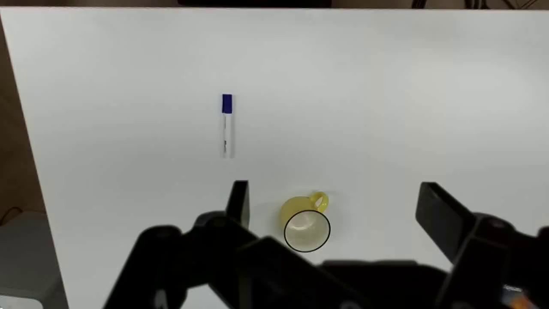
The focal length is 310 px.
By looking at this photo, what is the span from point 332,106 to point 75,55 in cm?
49.4

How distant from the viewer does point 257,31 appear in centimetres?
60.0

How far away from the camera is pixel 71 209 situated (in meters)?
0.644

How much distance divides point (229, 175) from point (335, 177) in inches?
9.20

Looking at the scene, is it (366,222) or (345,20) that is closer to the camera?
(345,20)

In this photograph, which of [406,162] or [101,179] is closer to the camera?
[101,179]

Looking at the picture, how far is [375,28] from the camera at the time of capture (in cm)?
62.7

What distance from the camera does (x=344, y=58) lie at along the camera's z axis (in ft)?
2.086

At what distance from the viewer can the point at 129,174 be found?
64.1 cm

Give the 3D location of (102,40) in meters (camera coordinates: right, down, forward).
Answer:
(-0.313, -0.209, 0.568)

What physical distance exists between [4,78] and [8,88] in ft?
0.135

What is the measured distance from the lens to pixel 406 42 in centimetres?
64.2

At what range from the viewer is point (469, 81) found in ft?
2.239

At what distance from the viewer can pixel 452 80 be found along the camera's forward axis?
67.7 centimetres

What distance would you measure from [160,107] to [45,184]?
0.277m

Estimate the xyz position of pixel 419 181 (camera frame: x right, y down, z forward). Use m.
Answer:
(0.334, 0.060, 0.735)

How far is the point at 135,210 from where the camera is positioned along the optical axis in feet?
2.176

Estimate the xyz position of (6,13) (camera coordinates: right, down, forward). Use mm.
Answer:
(-457, -242, 535)

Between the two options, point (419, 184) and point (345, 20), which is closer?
point (345, 20)

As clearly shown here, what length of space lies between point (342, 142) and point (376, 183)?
131 mm

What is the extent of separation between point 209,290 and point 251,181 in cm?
28.3
